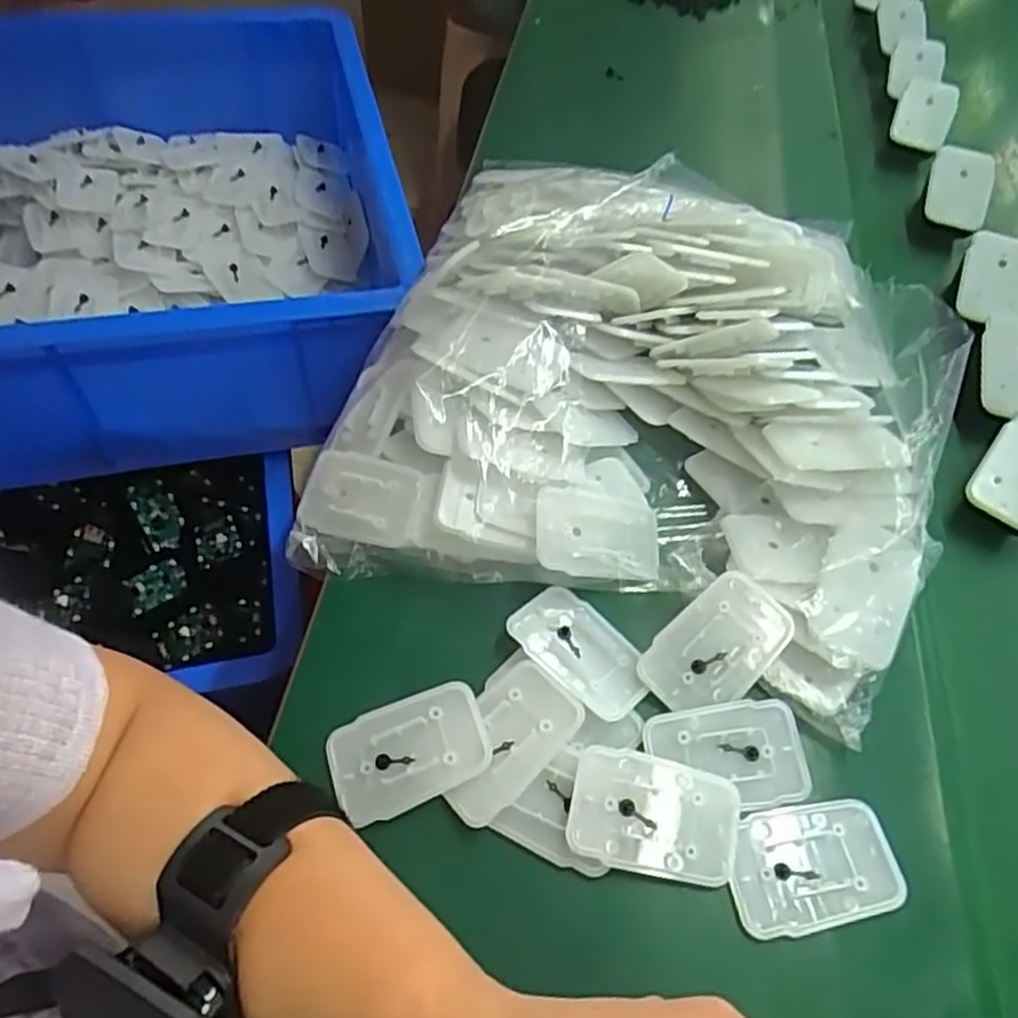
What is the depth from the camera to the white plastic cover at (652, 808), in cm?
30.8
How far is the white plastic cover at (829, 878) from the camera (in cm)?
30.2
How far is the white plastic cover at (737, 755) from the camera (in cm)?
32.2
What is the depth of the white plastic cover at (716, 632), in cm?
33.8
